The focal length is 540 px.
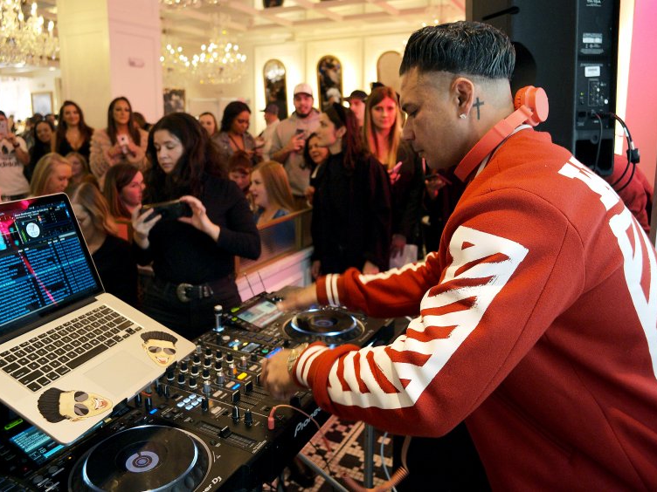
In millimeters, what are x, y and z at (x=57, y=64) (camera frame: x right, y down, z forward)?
(-3187, -2140, 6218)

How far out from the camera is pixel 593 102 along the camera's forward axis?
2040mm

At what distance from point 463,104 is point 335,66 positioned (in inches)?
472

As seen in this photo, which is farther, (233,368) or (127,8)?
(127,8)

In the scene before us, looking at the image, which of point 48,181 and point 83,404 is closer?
point 83,404

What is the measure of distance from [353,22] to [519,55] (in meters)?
10.1

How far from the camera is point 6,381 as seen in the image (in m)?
1.01

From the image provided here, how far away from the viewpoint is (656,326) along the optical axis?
3.34ft

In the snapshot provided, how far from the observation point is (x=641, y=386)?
100 cm

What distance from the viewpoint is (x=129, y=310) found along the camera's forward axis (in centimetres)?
137

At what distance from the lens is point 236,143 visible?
487 cm

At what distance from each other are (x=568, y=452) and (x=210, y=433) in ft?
2.27

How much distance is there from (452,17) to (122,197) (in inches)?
297

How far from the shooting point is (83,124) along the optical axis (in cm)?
461

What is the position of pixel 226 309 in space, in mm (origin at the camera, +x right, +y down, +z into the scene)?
(-421, 262, 2222)

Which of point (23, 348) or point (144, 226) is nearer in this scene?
point (23, 348)

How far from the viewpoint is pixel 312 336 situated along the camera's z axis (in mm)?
1559

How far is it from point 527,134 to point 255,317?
3.10ft

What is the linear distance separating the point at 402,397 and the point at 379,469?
5.80ft

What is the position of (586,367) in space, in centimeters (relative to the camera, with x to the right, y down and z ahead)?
(46, 22, 100)

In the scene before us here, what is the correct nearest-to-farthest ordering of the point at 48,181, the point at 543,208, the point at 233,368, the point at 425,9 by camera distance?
the point at 543,208 → the point at 233,368 → the point at 48,181 → the point at 425,9

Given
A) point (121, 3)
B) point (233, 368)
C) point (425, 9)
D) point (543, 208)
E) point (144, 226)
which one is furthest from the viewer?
point (425, 9)

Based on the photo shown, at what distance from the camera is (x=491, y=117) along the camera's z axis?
109 cm
